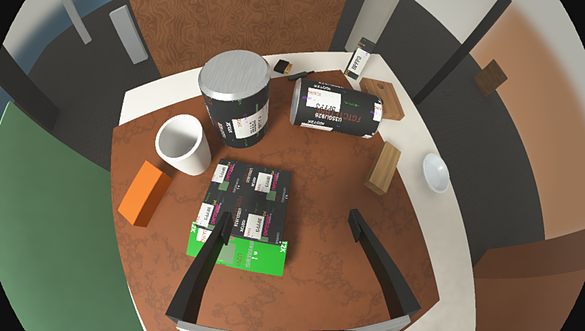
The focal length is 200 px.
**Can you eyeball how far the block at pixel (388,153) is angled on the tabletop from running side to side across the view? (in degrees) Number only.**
57

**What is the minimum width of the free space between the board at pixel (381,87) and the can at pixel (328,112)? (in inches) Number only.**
0.5

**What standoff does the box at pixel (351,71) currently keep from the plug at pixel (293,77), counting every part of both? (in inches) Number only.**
2.5

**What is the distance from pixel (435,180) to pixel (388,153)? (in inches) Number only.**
5.0

